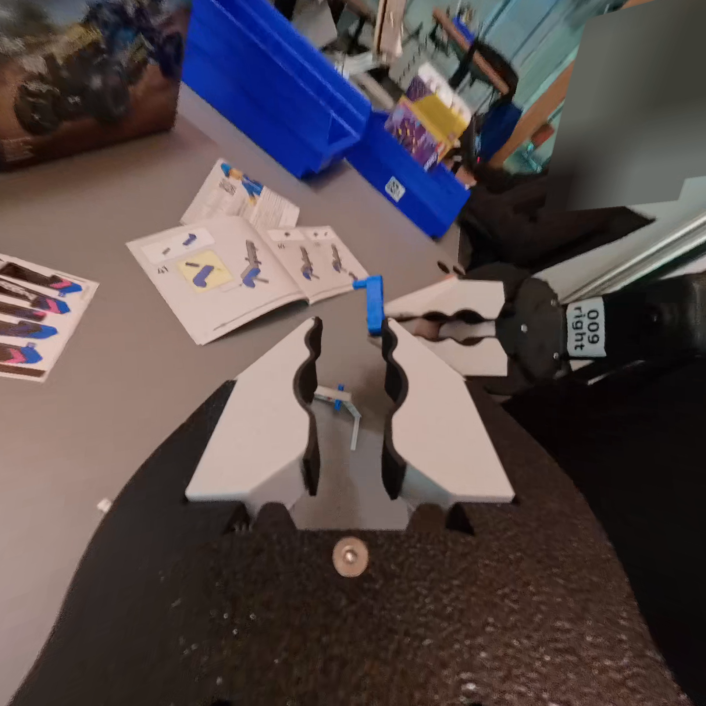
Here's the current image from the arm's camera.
- the spot at (292, 316) observed depth: 29.7 cm.
- the spot at (18, 296) observed depth: 17.8 cm.
- the spot at (292, 316) to the spot at (279, 180) dist: 24.0 cm.
- the spot at (316, 104) compared to the spot at (168, 295), nearer: The spot at (168, 295).
- more remote of the spot at (421, 309) and the spot at (279, 180): The spot at (279, 180).
- the spot at (172, 267) depth (from camera): 24.0 cm.
